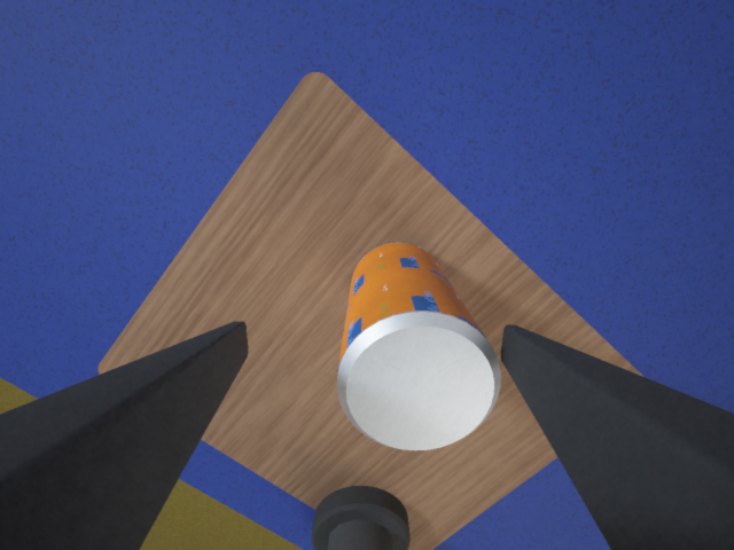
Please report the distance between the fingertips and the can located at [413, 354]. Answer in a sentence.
The gap between the jaw tips and the can located at [413, 354] is about 1.7 centimetres.

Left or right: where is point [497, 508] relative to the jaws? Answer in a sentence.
Relative to the end effector, point [497, 508] falls on the right.

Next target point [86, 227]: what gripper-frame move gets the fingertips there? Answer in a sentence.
Getting the fingertips onto point [86, 227] requires moving 20.0 centimetres left, 3.1 centimetres up and 11.1 centimetres forward.

